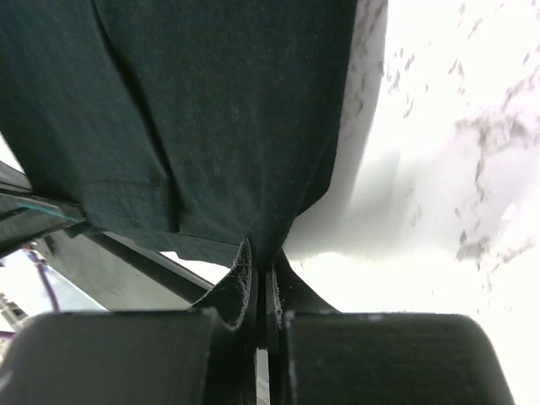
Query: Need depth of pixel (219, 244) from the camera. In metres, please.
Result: It's about 0.174 m away.
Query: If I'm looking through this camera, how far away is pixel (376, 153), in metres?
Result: It's 0.101 m away.
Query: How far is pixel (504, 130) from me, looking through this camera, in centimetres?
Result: About 7.9 cm.
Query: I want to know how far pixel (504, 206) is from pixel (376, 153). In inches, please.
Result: About 1.4 in, straight-line.
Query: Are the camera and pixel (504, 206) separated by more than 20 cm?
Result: No
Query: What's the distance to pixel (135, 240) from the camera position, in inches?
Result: 8.9 in.
